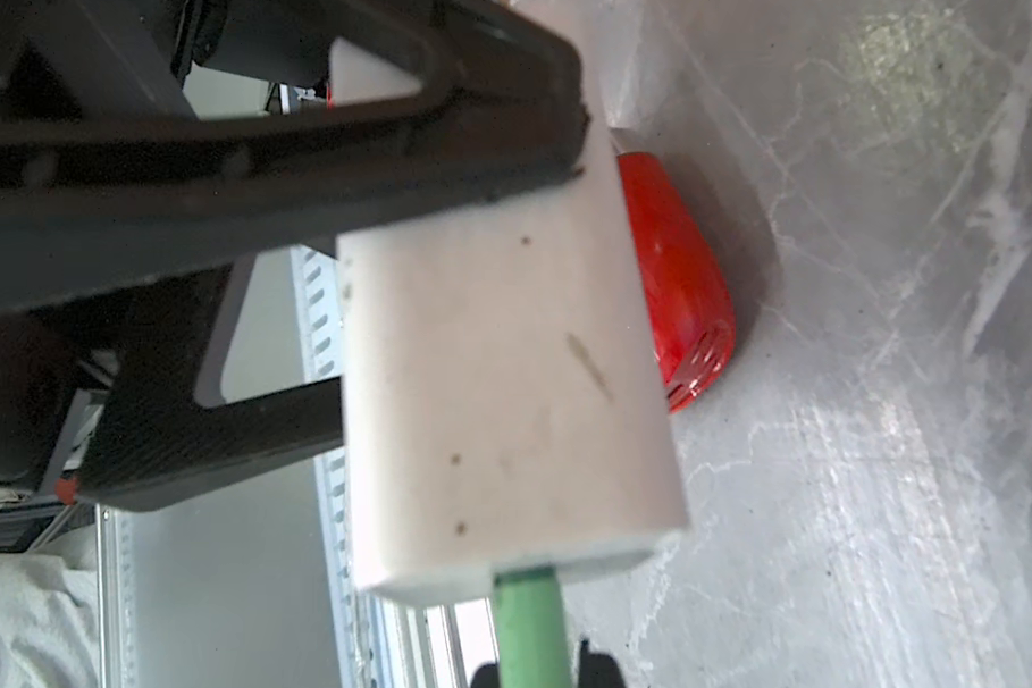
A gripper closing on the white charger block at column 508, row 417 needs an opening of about 2.9 centimetres.
